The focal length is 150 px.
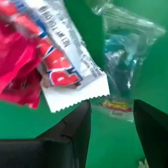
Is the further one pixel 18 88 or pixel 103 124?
pixel 103 124

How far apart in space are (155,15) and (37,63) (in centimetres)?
7.7

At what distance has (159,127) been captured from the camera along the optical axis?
0.066m

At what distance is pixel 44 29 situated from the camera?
0.258ft

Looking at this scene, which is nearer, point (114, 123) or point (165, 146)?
point (165, 146)

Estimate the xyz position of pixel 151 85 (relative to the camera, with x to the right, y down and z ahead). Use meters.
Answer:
(0.051, 0.001, 0.110)

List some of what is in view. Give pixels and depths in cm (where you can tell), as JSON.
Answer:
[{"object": "clear bluish packet", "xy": [125, 56]}, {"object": "white-and-red wrapper", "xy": [65, 70], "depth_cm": 8.7}]

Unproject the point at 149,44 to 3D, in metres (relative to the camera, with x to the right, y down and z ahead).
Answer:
(0.045, -0.027, 0.098)

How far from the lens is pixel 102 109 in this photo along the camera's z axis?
0.397 feet

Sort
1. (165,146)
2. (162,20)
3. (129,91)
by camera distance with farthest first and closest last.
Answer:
(129,91) > (162,20) > (165,146)

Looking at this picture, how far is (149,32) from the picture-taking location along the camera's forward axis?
9.5 centimetres

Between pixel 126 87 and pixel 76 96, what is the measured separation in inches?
1.54

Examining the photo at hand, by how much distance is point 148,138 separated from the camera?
7.9 centimetres

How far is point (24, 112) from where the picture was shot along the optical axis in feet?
0.415

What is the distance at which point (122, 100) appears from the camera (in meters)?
0.115

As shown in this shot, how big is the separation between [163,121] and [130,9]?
6.8 cm

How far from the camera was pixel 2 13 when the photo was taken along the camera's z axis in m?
0.076

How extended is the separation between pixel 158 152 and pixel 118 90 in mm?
52
